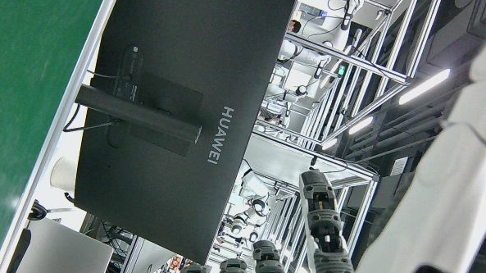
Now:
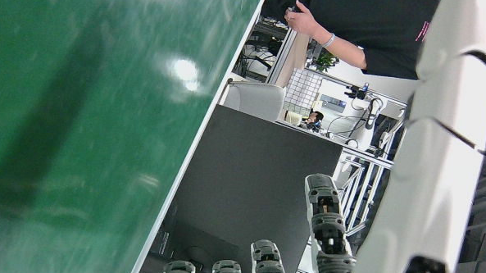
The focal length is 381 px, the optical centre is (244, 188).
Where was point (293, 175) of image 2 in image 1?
[253, 18]
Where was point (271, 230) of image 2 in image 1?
[233, 76]
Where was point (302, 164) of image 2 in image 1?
[261, 7]
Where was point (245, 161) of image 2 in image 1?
[206, 6]
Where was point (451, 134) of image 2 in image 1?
moved
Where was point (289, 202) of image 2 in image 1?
[249, 46]
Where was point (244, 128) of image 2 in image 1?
out of view
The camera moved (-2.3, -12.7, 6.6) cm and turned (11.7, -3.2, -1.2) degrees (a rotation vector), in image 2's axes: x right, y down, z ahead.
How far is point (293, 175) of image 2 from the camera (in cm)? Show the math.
Same point in image 1: (253, 18)
Lens distortion: small
Corrected for the turn = (253, 18) rotated by (-11.7, 3.2, 1.2) degrees = (276, 105)
Parallax in y = 105 - 175 = -70 px
Pixels from centre = 105 - 188 = -83 px
Depth = (focal length * move down - pixels from centre * move ahead) / parallax = (381 * (-12.7) - (-83) * 6.6) / (-70) = (-4838.7 - (-547.8)) / (-70) = -4290.9 / (-70) = 61.3 cm
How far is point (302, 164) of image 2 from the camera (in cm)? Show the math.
Same point in image 1: (261, 7)
Lens distortion: small
Corrected for the turn = (261, 7) rotated by (-11.7, 3.2, 1.2) degrees = (283, 95)
Parallax in y = 95 - 164 = -69 px
Pixels from centre = 95 - 188 = -93 px
Depth = (focal length * move down - pixels from centre * move ahead) / parallax = (381 * (-12.7) - (-93) * 6.6) / (-69) = (-4838.7 - (-613.8)) / (-69) = -4224.9 / (-69) = 61.2 cm
